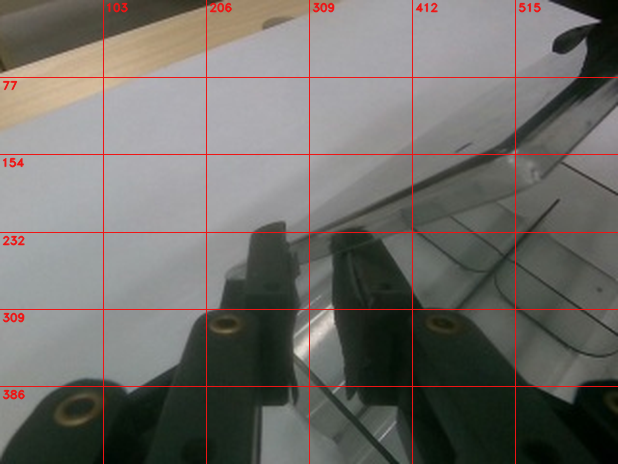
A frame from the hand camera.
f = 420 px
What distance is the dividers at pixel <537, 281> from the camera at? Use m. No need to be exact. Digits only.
0.24
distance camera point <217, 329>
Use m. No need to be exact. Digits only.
0.07
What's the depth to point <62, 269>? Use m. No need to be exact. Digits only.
0.20
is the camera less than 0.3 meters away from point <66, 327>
yes
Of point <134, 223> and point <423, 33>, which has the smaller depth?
point <134, 223>
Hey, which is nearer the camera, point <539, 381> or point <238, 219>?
point <539, 381>
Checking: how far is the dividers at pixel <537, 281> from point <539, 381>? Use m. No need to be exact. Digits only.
0.06
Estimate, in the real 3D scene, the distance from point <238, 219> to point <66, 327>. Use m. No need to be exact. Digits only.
0.10
